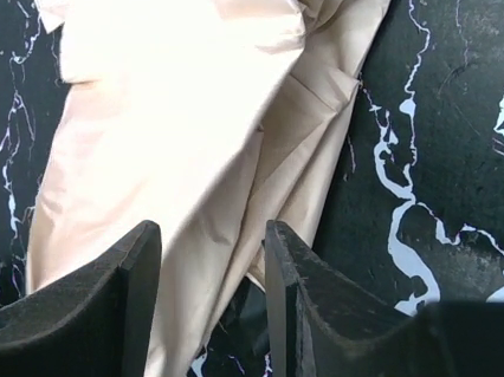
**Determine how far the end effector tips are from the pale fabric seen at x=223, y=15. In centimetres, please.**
Around 10.4 cm.

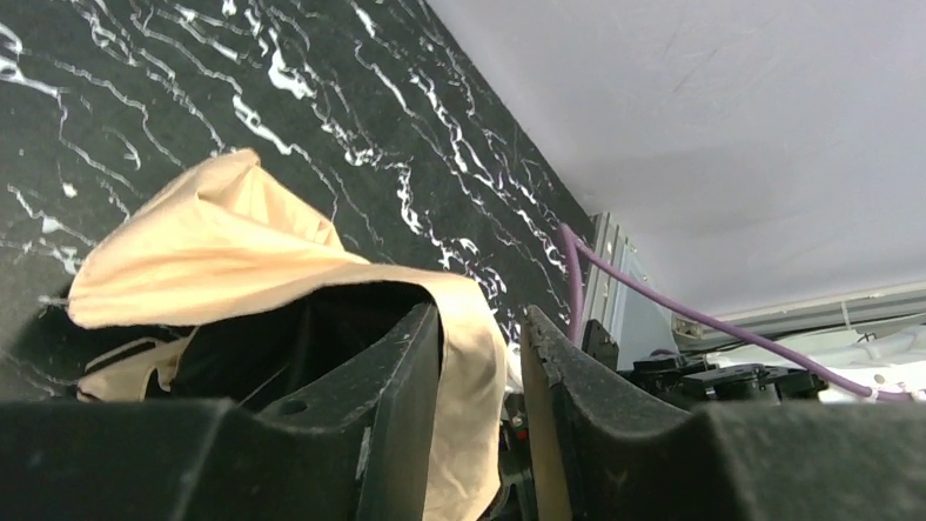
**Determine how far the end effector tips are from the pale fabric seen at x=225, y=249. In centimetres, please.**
Around 12.9 cm.

